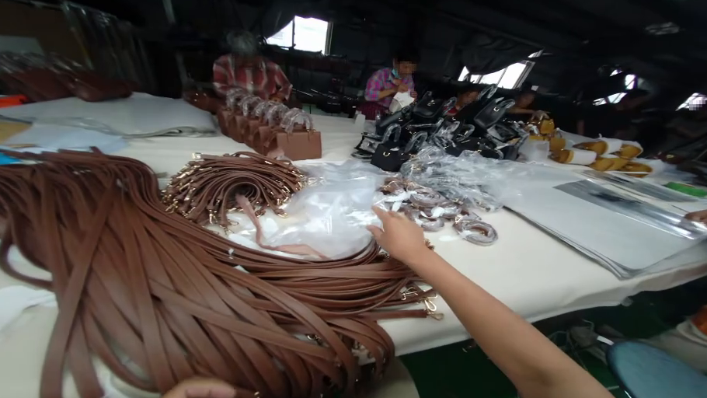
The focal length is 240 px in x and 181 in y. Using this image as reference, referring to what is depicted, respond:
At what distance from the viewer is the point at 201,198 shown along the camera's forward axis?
540 millimetres

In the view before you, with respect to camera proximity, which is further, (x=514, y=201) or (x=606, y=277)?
(x=514, y=201)

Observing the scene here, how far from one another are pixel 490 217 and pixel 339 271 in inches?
22.34

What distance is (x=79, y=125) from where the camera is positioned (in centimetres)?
80.7

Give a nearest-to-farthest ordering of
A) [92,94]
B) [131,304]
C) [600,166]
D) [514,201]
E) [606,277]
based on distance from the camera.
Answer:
[131,304] → [606,277] → [514,201] → [92,94] → [600,166]

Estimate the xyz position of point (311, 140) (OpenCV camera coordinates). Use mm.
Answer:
(-155, -291, 904)

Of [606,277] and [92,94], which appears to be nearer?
[606,277]

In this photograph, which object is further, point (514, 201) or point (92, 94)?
point (92, 94)

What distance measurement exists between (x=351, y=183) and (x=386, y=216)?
0.807 feet

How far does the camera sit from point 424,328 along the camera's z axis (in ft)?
1.363

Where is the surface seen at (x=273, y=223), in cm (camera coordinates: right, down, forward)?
(-18.2, 7.2, 56.5)

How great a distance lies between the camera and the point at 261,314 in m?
0.335

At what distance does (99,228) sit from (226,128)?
0.776m

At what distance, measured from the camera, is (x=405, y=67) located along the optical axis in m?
1.543

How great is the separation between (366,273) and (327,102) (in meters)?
3.018

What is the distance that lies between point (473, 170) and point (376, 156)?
348 mm

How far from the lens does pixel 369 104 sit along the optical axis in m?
1.884

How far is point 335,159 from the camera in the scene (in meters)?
0.972

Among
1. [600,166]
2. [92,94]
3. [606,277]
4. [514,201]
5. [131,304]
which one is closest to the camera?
[131,304]

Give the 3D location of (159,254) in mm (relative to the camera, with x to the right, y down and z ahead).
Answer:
(-321, 121, 414)

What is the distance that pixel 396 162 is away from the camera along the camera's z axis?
0.907m

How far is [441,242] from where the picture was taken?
60.7cm

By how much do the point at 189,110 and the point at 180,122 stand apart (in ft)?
0.767
